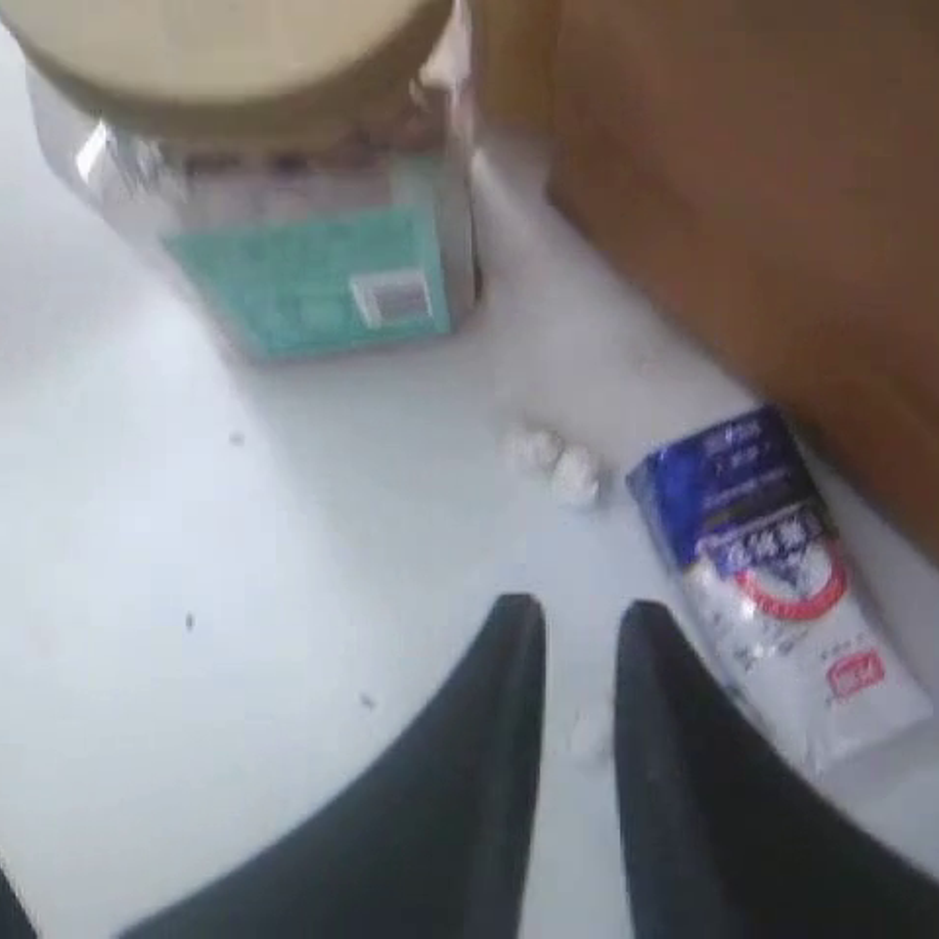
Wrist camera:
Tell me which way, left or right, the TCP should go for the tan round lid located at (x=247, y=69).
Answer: The tan round lid located at (x=247, y=69)? left.
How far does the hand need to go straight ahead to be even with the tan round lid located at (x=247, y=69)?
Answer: 0.089 meters or so.
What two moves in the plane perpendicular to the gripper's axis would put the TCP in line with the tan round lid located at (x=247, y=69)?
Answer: It's 0.061 meters to the left and 0.071 meters up.
